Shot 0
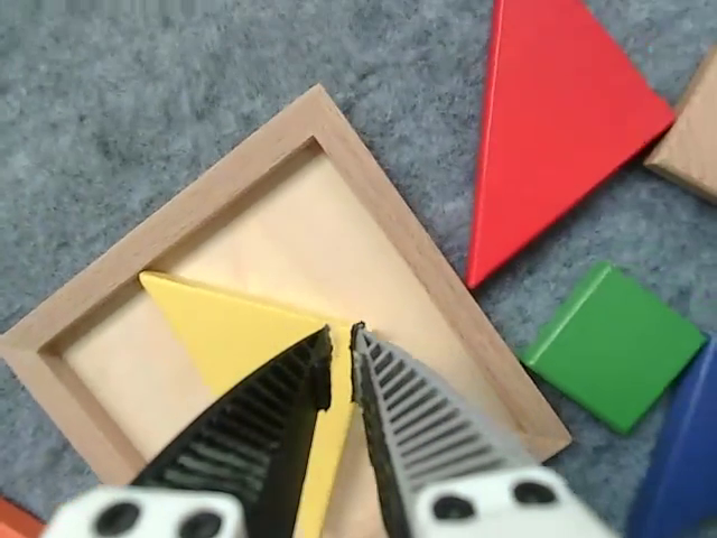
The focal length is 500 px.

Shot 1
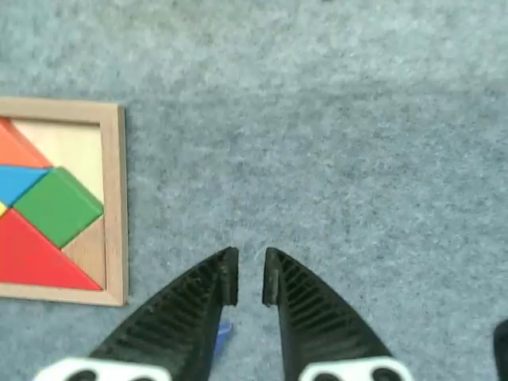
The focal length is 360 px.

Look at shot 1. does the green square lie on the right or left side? left
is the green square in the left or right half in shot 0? right
